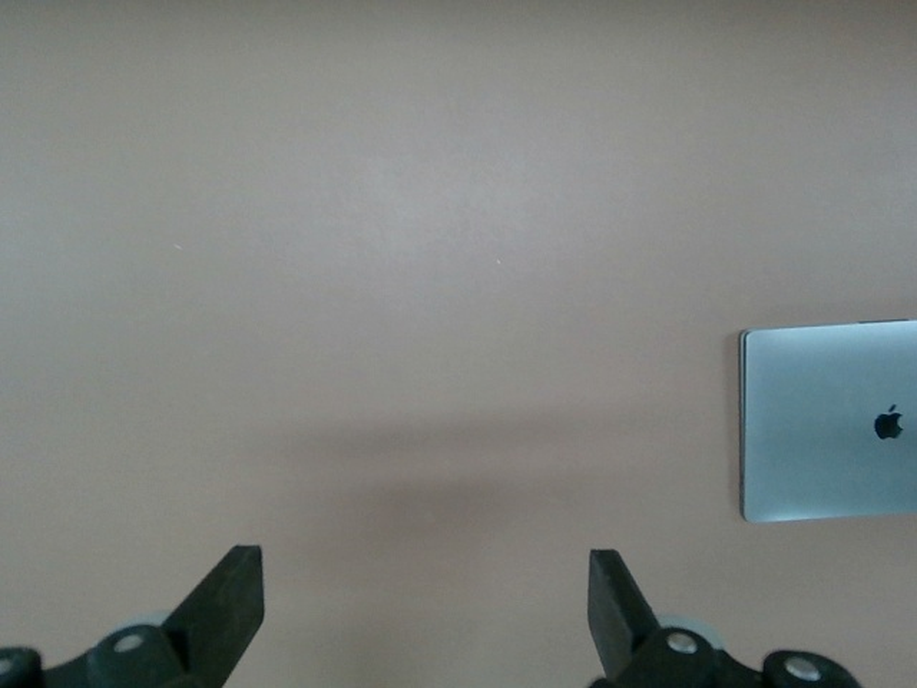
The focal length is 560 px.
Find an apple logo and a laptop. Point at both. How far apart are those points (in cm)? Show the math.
Apple logo: pixel (886, 426), depth ≈ 58.8 cm
Laptop: pixel (828, 390), depth ≈ 58.4 cm
Gap across the image ≈ 7.5 cm
Depth gap = 58.8 − 58.4 = 0.4 cm
Straight-line distance = √(gap across the image² + depth gap²) = √(7.5² + 0.4²) = 7.5 cm
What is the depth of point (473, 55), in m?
0.550
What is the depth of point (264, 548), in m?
0.597
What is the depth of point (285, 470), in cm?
58.9
